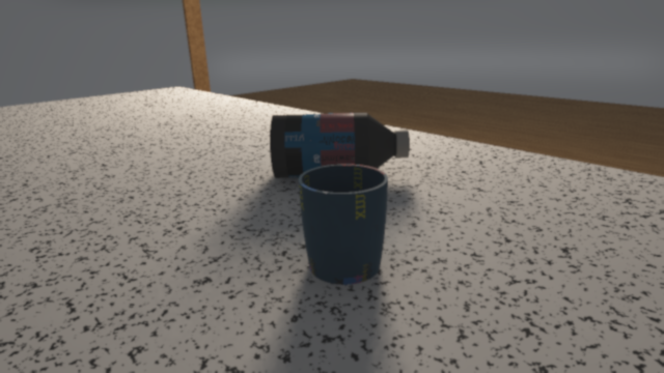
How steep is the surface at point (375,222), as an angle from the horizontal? ~87°
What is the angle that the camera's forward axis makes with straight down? ~70°
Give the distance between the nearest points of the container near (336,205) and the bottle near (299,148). ~12.7 cm
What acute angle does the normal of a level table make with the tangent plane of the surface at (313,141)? ~23°
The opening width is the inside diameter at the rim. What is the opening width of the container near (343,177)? ~5.2 cm
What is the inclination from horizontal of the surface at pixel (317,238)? ~86°
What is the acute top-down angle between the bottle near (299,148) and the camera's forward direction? ~89°
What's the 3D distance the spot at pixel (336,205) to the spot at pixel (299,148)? ~18.7 cm
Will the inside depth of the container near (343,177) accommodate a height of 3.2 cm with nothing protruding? Yes
